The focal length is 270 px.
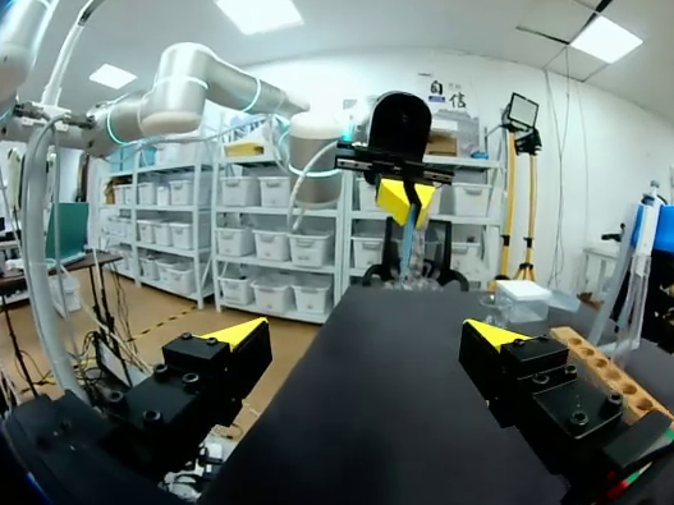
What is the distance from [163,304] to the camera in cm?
226.3

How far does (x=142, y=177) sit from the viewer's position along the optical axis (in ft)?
8.725

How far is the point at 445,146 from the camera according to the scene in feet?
6.143

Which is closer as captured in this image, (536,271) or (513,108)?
(513,108)

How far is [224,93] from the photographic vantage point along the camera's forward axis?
1.586 feet

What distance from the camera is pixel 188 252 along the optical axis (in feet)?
7.561

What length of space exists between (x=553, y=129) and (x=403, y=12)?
71.71 inches

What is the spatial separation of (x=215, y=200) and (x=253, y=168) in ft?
1.950

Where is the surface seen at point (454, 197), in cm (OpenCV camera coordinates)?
(81.7, -37.8, 172.8)

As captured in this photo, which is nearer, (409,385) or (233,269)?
(409,385)

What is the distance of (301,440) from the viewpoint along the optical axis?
229 mm

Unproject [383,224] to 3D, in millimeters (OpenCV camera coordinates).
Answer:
(367, -225, 2129)

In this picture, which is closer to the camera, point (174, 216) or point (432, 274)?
point (432, 274)

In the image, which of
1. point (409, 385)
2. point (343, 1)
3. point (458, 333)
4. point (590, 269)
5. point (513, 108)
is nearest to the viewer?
point (409, 385)

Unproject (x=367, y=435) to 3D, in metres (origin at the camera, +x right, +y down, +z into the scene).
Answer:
(0.026, 0.196, 0.238)

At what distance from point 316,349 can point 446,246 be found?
1.330 m

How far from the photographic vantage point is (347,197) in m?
1.896

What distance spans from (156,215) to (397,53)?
3245 millimetres

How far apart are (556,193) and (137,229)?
179.19 inches

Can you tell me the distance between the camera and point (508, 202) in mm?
1534

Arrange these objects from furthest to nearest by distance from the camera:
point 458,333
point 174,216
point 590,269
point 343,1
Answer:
1. point 174,216
2. point 590,269
3. point 343,1
4. point 458,333

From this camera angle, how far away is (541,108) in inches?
70.99

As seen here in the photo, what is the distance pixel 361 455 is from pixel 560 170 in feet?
9.363
